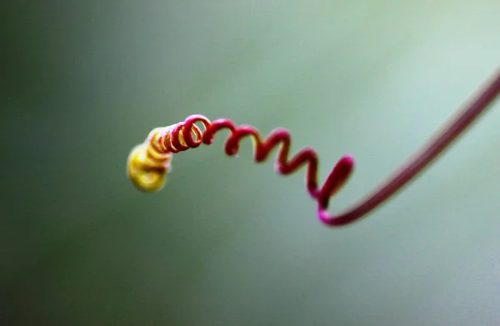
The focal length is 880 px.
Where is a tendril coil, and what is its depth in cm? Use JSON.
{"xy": [192, 136], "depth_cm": 10.1}
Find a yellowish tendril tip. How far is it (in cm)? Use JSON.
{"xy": [147, 168], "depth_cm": 10.5}
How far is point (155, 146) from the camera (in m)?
0.10
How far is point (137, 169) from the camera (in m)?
0.10
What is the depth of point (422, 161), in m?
0.08
